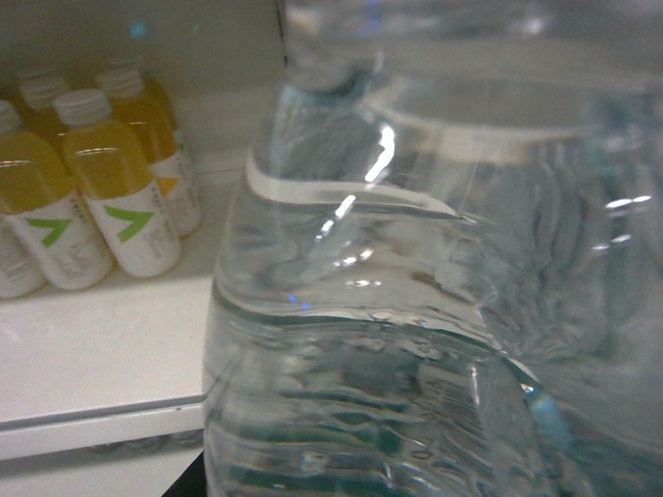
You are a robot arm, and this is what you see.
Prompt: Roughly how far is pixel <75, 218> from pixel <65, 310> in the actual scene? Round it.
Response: 10 centimeters.

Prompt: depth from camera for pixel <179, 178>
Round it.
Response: 45 centimeters.

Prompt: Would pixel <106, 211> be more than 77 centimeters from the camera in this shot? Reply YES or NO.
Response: NO.

